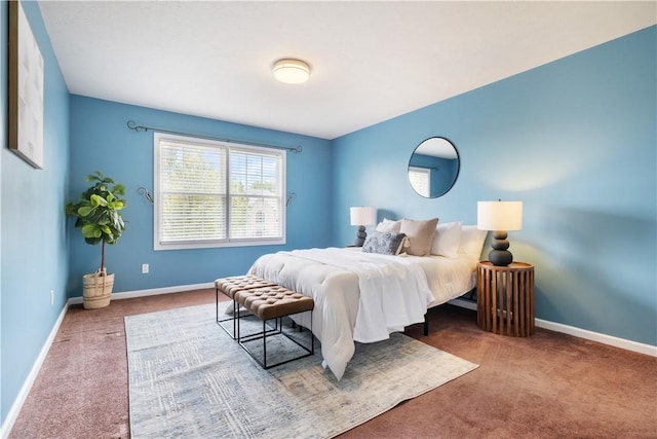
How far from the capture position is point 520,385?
6.64 feet

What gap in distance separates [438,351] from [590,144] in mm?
2268

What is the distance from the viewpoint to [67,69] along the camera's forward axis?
124 inches

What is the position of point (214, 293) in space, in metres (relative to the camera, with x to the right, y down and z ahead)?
(-1.59, 1.03, 4.33)

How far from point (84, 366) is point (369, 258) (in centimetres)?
241

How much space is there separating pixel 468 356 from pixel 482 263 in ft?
3.34

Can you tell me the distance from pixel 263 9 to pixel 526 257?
328 centimetres

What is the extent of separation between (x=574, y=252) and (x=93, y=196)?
487 cm

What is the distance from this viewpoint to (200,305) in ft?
12.3

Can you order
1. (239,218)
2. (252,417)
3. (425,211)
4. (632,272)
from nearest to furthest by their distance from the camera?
(252,417) → (632,272) → (425,211) → (239,218)

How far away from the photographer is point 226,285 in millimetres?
2854

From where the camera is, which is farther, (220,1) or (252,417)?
(220,1)

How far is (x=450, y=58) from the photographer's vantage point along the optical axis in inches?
114

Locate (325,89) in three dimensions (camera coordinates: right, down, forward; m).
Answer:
(-0.03, -1.52, 3.65)

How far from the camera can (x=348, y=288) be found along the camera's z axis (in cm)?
233

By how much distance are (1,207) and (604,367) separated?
12.6ft

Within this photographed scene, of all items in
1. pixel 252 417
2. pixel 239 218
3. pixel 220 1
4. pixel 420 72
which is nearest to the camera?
pixel 252 417

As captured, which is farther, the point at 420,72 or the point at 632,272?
the point at 420,72

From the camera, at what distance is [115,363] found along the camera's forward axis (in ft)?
7.53

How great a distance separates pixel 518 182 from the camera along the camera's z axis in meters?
3.28

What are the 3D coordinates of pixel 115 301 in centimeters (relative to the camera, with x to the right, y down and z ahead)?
(-270, 104, 394)

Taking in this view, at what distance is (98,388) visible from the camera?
1.96 m

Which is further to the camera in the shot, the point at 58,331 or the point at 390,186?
the point at 390,186
